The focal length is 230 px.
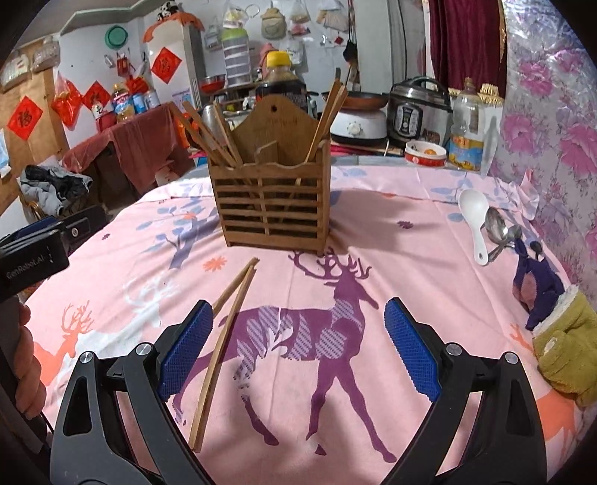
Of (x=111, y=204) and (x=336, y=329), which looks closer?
(x=336, y=329)

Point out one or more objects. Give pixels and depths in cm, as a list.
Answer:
- white spoon (474, 216): 31.7 cm
- wooden holder (270, 202): 26.8 cm

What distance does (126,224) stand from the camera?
416mm

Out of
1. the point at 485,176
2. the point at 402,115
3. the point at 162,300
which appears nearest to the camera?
the point at 162,300

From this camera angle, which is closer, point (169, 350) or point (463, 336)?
point (169, 350)

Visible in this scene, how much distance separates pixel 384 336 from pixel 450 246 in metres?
0.18

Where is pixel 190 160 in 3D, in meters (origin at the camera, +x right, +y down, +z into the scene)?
(-1.109, -0.792, 2.066)

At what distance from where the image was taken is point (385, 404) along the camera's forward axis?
0.13 meters

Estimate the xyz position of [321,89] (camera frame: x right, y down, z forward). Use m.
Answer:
(0.219, -1.489, 1.946)

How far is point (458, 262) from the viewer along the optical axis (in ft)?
0.80

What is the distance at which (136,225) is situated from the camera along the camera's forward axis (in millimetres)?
403

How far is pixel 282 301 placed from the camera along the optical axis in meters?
0.23

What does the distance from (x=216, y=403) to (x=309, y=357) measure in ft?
0.29

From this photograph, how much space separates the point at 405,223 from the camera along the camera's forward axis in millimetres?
326

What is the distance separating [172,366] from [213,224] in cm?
32.0

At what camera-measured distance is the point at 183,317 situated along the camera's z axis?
0.699 feet

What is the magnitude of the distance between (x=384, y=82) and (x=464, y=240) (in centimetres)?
202.6

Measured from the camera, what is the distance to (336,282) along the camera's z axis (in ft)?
0.80
